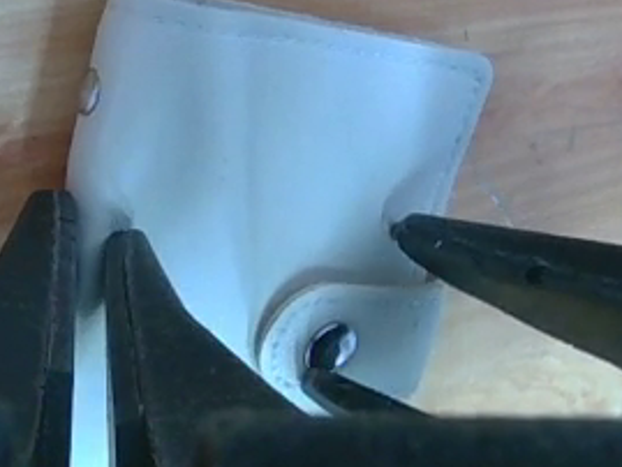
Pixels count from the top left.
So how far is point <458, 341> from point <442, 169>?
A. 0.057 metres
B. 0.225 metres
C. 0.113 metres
A. 0.057 metres
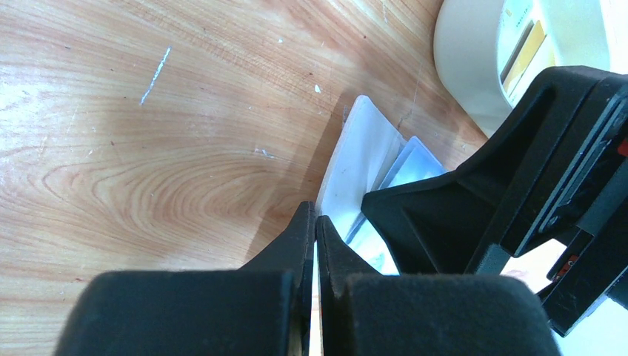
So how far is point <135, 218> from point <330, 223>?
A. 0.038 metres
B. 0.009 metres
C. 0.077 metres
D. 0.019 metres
C. 0.077 metres
